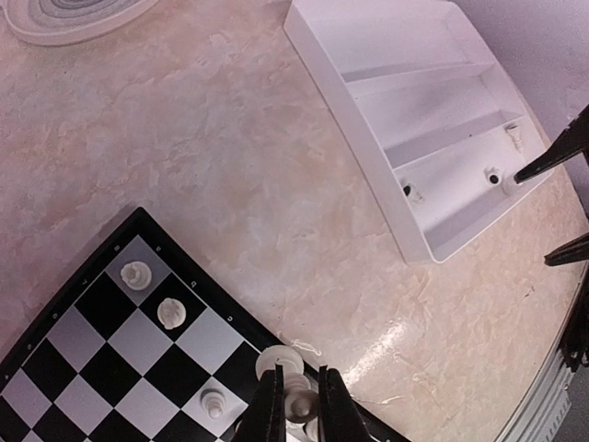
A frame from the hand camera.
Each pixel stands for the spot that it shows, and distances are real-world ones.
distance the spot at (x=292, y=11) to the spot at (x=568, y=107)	495 mm
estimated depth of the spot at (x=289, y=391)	89 mm
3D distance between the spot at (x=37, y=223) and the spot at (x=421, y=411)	344 mm
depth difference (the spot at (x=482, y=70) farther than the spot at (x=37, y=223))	168 mm
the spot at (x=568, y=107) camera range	398 mm
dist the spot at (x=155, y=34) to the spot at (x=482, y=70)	393 mm
